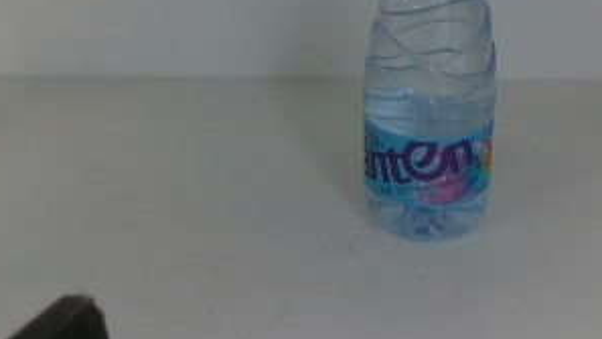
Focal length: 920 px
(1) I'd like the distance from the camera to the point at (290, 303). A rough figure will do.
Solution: Maybe 42 centimetres.
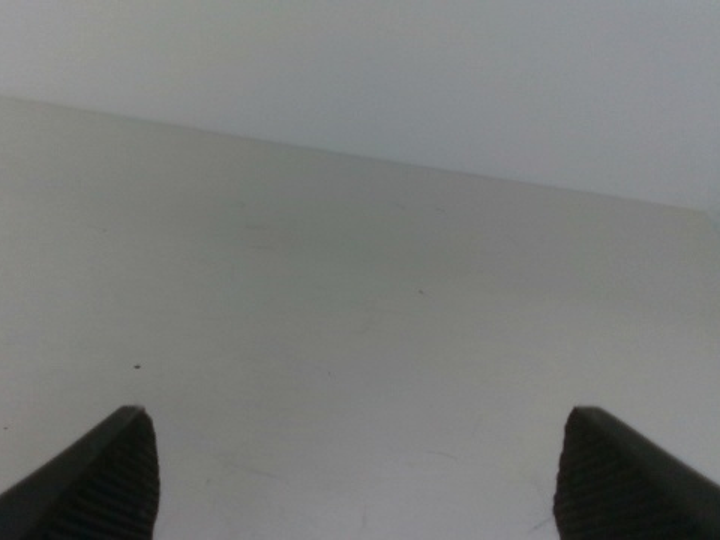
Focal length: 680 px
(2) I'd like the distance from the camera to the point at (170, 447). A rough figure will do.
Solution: Maybe 31 centimetres.
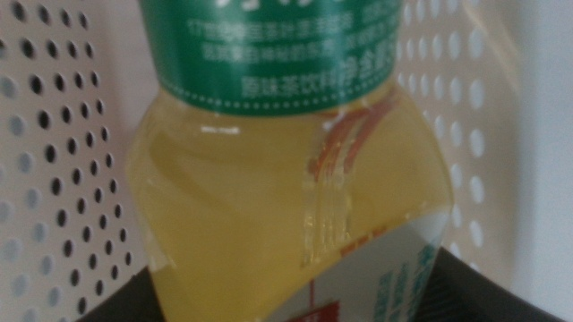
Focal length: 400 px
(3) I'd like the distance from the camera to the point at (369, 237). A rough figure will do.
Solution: Maybe 9 centimetres.
